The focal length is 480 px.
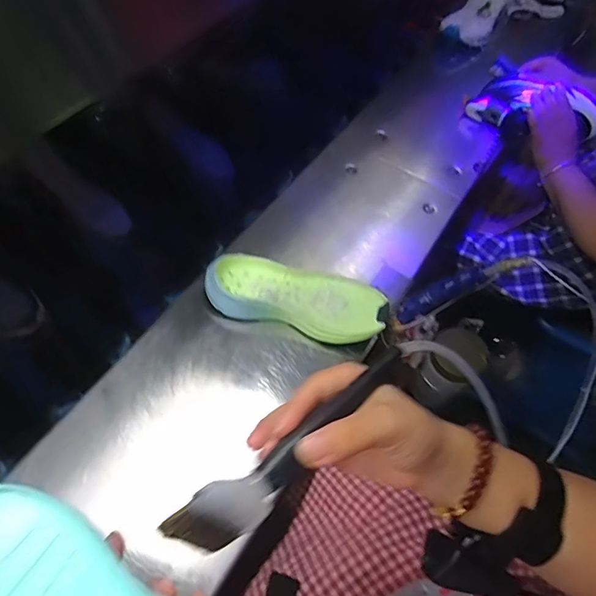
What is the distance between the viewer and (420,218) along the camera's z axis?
0.749m

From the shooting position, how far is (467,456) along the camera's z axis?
0.992 ft

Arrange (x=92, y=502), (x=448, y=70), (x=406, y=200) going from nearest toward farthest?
(x=92, y=502) → (x=406, y=200) → (x=448, y=70)

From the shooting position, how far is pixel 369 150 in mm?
835

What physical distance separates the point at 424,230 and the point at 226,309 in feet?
1.094

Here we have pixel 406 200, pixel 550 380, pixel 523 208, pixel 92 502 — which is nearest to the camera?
pixel 92 502

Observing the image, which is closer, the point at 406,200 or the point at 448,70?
the point at 406,200

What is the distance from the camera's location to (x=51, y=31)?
62.5 cm

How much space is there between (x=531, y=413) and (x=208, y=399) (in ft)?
3.320

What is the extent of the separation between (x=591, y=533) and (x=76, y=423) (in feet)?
1.568

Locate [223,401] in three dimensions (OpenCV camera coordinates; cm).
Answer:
(-8.6, 11.9, 55.0)

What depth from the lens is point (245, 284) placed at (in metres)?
0.613

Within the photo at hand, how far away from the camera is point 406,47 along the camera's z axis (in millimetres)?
1056

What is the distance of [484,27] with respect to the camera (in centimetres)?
107.3

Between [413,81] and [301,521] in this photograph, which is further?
[413,81]

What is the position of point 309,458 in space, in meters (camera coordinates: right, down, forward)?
(0.006, 0.083, 0.248)

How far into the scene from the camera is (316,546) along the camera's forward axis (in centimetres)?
51.4

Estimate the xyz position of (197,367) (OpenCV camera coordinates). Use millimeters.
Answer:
(-120, 83, 573)

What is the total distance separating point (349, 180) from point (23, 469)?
597mm

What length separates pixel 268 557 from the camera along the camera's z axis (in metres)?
0.555

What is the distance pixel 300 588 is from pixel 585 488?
28.7cm

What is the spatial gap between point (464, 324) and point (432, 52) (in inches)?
26.51

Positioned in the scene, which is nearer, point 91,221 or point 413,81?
point 91,221
